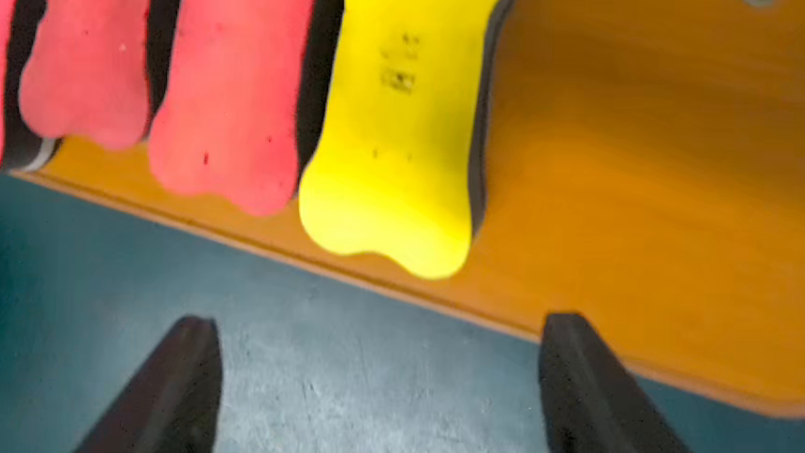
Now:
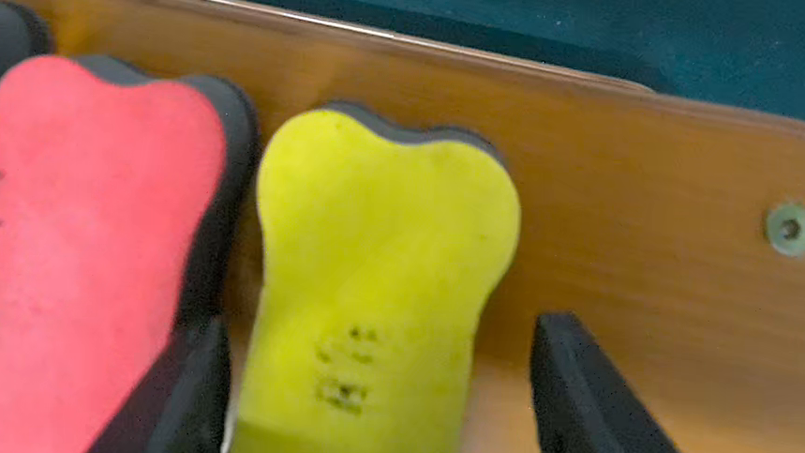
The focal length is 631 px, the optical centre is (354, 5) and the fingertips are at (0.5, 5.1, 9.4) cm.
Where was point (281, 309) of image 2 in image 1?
[356, 25]
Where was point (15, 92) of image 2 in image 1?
out of view
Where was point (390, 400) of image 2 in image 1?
[430, 82]
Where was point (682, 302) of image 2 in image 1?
[672, 43]
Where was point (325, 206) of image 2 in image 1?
out of view
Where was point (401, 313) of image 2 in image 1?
[435, 22]
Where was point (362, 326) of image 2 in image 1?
[409, 33]
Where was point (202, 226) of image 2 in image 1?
out of view
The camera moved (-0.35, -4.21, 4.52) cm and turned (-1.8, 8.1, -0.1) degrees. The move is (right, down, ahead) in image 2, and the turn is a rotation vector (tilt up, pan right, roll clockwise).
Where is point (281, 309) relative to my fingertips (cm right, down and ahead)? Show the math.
In image 1: (356, 25)
Lens distortion: small
Without the rotation = (356, 25) rotated by (1.8, -8.1, 0.1) degrees = (266, 5)
Shift in y = 5 - 309 = -304 px
Pixels from centre = 5 - 5 = 0 px
Depth = (focal length * move down - pixels from centre * move ahead) / shift = (631 * (-4.21) - 0 * 4.52) / (-304) = (-2656.51 - 0) / (-304) = -2656.51 / (-304) = 8.7 cm
Right of the camera ~ -1.0 cm
Down from the camera ~ 3.9 cm
Offset = (right, down, depth) - fingertips = (-1.0, 3.9, 8.7) - (0.5, 5.1, 9.4) = (-1.5, -1.2, -0.7) cm
Would the fingertips close on that exact spot? maybe
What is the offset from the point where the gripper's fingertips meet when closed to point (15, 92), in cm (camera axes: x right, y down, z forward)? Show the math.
In image 1: out of view, so can't triangulate
Depth ~ 9.7 cm
Right of the camera = (x - centre x) * depth / focal length = (15 - 354) * 9.7 / 631 = -5.2 cm
Down from the camera = (y - centre y) * depth / focal length = (92 - 5) * 9.7 / 631 = 1.3 cm
Offset = (right, down, depth) - fingertips = (-5.2, 1.3, 9.7) - (0.5, 5.1, 9.4) = (-5.7, -3.8, 0.3) cm
Would the fingertips close on that exact spot? no
